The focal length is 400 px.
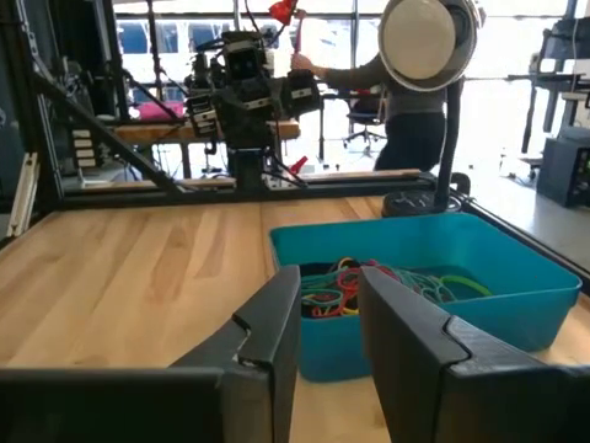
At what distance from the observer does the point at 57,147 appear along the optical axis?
2.396 ft

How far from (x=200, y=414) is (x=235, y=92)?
1.843ft

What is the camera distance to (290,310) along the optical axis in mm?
78

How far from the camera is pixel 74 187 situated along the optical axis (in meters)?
0.776

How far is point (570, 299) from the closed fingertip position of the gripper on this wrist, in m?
0.316

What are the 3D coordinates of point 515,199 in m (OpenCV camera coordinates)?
(1.889, -0.184, 3.382)

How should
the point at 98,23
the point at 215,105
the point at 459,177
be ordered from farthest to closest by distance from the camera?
the point at 98,23, the point at 459,177, the point at 215,105

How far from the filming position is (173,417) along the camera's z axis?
0.113ft

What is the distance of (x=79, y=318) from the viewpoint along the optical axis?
414 mm

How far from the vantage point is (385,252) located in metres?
0.493

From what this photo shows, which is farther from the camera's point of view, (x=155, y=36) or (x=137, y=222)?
(x=155, y=36)

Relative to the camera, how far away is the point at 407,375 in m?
0.073

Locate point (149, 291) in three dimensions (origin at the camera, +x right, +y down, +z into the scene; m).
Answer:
(-0.169, 0.081, 0.464)

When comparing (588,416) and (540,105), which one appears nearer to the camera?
(588,416)

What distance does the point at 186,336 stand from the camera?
385 millimetres

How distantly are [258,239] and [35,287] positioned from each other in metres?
0.287

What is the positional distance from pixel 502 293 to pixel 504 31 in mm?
4187

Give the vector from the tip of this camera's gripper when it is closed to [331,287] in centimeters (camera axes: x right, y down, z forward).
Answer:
(2.6, 4.9, 30.1)

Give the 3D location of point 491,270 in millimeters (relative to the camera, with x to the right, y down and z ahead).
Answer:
(224, 55, 453)

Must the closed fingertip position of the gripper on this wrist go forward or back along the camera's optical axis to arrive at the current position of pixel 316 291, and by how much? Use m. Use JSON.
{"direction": "forward", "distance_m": 0.297}

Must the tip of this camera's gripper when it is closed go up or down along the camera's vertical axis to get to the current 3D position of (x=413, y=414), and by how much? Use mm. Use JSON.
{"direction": "down", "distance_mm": 17}

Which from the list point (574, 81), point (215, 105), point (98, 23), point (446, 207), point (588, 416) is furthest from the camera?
point (574, 81)

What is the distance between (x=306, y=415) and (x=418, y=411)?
0.830 ft

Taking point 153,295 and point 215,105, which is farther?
point 215,105

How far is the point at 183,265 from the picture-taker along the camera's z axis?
522 millimetres

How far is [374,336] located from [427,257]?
440 mm
